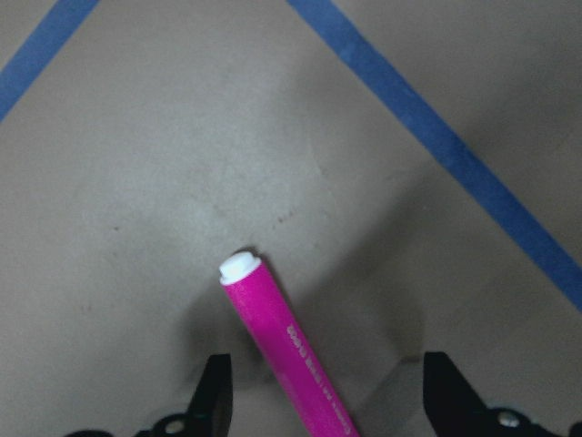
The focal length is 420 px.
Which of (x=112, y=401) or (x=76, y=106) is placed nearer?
(x=76, y=106)

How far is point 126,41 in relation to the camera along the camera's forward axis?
0.444ft

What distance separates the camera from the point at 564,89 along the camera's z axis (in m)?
0.135

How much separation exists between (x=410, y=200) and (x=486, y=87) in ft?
0.141

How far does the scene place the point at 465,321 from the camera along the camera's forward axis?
15.1 cm

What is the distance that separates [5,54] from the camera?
13.7 centimetres

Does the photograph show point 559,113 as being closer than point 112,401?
Yes

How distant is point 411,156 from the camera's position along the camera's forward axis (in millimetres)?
140

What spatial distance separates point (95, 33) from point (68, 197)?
5.5 centimetres

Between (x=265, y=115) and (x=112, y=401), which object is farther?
(x=112, y=401)

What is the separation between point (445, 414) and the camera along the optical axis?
0.427 ft

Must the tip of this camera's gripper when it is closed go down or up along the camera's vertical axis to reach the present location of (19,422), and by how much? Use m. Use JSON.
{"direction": "down", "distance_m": 0.022}

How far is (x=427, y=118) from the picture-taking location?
0.452 ft

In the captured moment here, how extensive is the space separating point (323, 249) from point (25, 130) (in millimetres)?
108

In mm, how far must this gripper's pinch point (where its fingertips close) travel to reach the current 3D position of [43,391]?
109

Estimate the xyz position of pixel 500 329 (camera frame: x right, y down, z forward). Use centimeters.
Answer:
(7.4, 3.9, 15.1)

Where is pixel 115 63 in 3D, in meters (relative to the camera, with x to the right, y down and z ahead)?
(-0.058, -0.051, 0.137)

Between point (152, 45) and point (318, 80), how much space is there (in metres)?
0.055

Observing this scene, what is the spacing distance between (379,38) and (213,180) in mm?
71

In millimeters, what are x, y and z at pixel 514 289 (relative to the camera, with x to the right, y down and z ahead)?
(78, 24, 148)

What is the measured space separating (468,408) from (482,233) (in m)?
0.058

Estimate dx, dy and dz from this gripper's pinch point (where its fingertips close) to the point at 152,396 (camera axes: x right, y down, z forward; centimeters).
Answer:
(-6.6, 1.0, 0.0)

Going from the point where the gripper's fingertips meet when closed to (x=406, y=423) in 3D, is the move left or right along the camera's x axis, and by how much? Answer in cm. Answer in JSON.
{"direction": "right", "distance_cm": 3.0}

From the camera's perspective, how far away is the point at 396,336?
15.3 cm

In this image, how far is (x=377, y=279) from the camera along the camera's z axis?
0.149m
